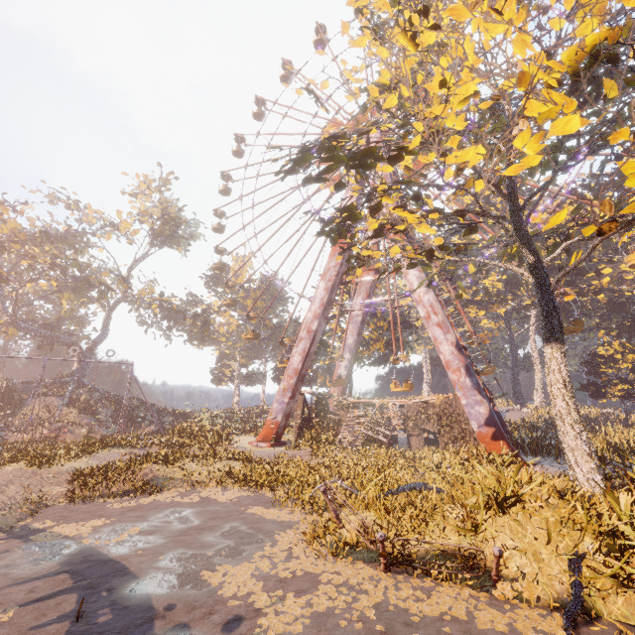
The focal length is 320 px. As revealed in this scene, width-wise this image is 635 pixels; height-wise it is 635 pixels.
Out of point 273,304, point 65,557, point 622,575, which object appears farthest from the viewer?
point 273,304

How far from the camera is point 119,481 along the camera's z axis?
38.4 feet

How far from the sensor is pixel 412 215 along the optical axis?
8.73m

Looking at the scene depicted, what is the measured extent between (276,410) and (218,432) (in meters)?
4.31

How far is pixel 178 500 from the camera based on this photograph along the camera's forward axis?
1088cm

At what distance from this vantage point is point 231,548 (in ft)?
24.1

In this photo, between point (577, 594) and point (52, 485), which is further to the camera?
point (52, 485)

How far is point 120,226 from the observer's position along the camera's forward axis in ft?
133

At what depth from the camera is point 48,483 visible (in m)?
11.6

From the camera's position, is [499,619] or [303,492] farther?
[303,492]

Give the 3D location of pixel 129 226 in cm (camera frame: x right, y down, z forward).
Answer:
(-2469, -1192, 4169)

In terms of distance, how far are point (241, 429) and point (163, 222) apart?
30408 millimetres

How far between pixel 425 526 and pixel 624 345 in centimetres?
3438

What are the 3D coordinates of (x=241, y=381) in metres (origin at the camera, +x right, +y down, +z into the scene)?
(-16.44, 13.86, 68.75)

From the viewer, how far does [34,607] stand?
5.08 meters

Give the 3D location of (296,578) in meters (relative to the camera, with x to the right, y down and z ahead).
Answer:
(-0.41, 5.02, 6.10)

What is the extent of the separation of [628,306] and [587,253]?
1514 inches

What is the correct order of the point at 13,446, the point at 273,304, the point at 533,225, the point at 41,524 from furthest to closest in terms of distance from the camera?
the point at 273,304
the point at 533,225
the point at 13,446
the point at 41,524

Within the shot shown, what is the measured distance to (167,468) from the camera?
44.1 feet

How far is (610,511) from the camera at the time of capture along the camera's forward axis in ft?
21.6

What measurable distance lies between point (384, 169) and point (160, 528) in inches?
508

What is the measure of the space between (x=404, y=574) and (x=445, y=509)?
6.14ft

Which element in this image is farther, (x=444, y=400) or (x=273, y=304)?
(x=273, y=304)
